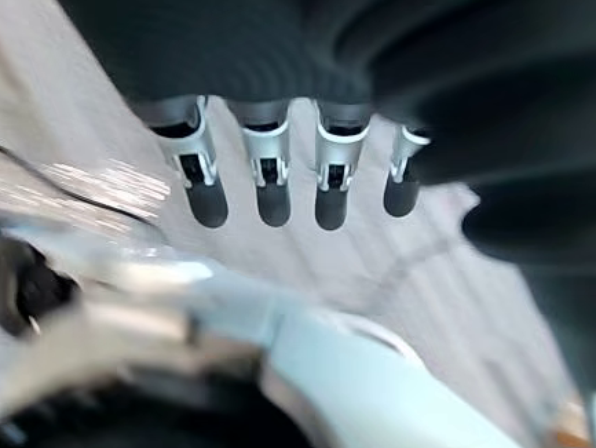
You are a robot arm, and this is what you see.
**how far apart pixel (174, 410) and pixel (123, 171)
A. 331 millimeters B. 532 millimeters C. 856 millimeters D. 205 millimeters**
B

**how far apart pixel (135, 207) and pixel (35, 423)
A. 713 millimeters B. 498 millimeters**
B

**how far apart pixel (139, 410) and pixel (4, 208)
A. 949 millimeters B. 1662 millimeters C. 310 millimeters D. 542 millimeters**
D

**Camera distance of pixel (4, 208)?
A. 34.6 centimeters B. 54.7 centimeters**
B

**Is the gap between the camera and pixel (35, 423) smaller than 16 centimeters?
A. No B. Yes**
B

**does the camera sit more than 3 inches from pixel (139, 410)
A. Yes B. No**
A

